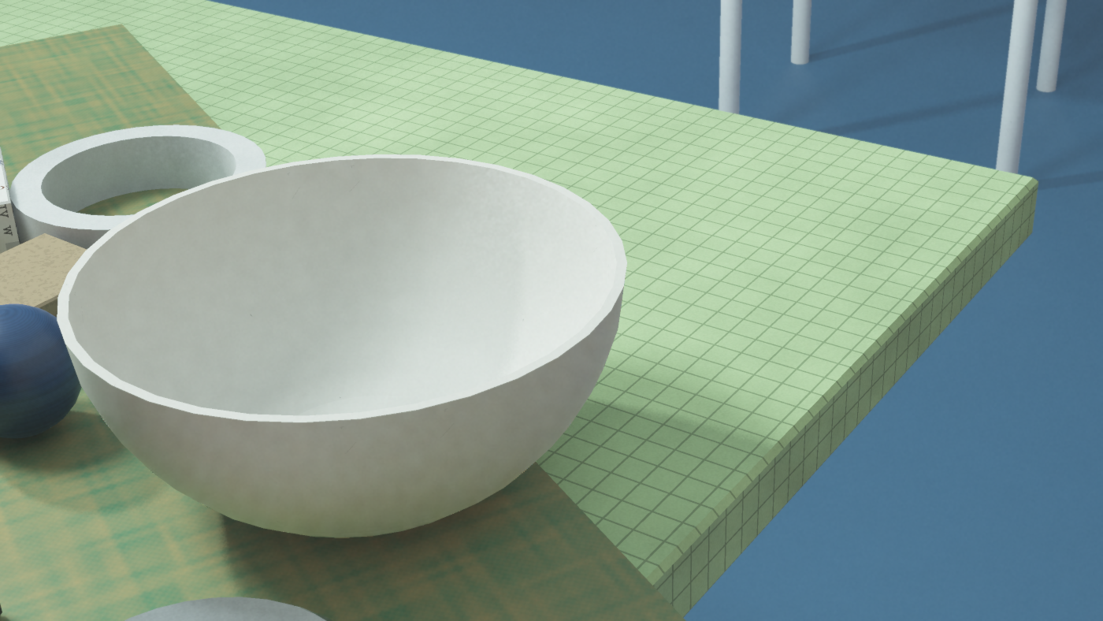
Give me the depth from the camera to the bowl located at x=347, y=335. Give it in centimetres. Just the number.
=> 54.3
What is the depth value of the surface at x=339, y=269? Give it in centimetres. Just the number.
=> 54.7
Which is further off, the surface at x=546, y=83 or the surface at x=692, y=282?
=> surface at x=546, y=83
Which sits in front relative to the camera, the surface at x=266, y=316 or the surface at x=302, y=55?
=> surface at x=266, y=316
